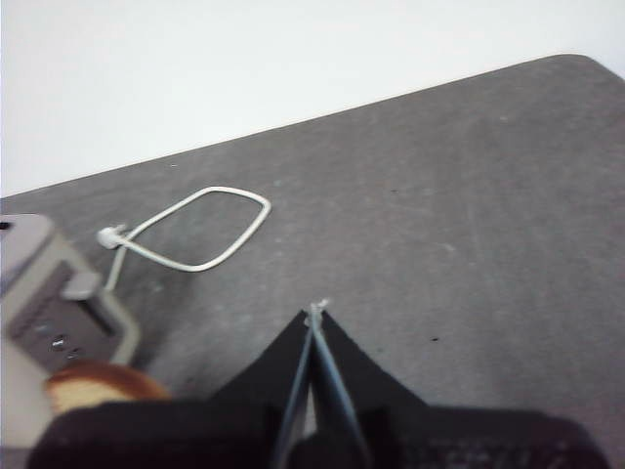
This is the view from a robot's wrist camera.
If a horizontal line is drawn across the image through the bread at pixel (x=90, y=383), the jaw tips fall above it.
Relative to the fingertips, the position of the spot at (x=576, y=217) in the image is higher.
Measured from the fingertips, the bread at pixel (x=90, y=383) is 238 mm away.
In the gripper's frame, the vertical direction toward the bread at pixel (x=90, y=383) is down.
